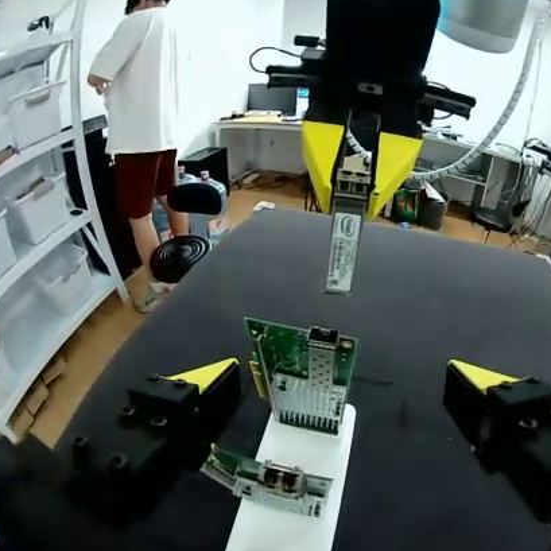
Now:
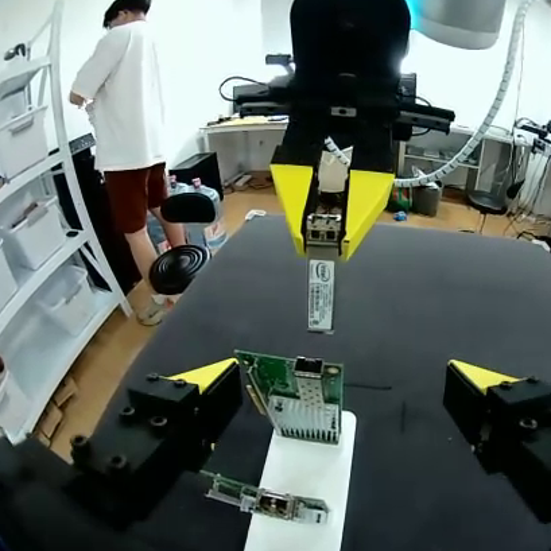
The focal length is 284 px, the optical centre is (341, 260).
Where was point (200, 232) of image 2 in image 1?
[204, 224]
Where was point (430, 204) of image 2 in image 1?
[435, 217]
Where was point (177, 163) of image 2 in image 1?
[187, 155]
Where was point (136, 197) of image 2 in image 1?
[145, 181]
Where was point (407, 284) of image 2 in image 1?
[413, 285]
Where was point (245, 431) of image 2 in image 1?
[239, 417]
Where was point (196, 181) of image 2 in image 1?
[204, 173]
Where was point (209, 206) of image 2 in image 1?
[216, 198]
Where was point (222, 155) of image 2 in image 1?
[232, 151]
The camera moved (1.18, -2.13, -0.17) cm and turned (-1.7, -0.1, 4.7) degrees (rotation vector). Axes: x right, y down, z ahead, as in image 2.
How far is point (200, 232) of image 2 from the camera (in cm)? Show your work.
Match in image 1: (204, 224)
Lens distortion: too large to triangulate
Estimated depth ≈ 169.2 cm
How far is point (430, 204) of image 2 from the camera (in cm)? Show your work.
Match in image 1: (435, 217)
Lens distortion: small
Without the rotation = (435, 217) rotated by (1.7, 0.1, -4.7) degrees = (432, 201)
Shift in y = 201 - 204 = -3 px, too small to triangulate
Estimated depth ≈ 221.4 cm
